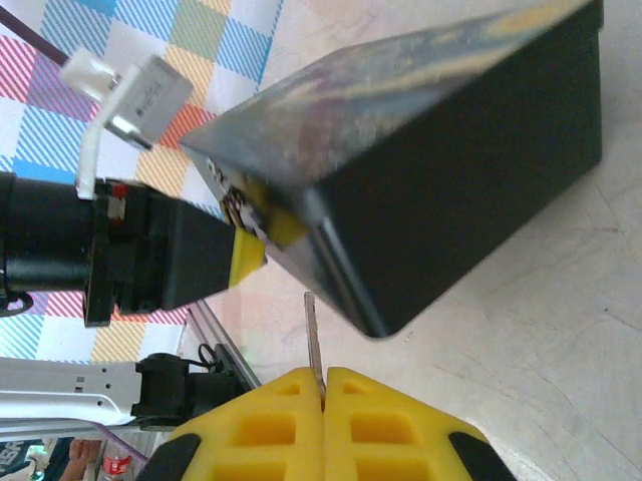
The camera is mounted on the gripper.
depth at the spot at pixel (152, 296): 20.1 centimetres
sensor-to-spot at pixel (65, 398) distance: 40.0 centimetres
depth diff the spot at pixel (58, 43) - the spot at pixel (288, 380): 53.1 centimetres
distant one of the spot at pixel (613, 44), the spot at pixel (355, 432): the spot at pixel (613, 44)
the spot at pixel (137, 104) distance from viewpoint: 18.9 centimetres
